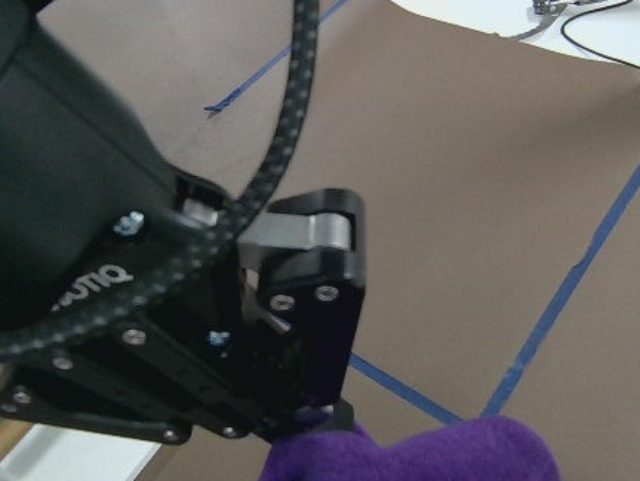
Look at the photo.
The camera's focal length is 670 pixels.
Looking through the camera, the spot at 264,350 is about 6.9 inches away.
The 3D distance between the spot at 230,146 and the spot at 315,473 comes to 20.6 inches.
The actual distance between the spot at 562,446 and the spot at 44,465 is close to 14.2 inches.
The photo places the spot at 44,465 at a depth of 19.0 inches.
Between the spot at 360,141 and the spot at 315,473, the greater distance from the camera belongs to the spot at 360,141.
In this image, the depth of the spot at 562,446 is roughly 17.3 inches.
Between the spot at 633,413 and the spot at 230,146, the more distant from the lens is the spot at 230,146.
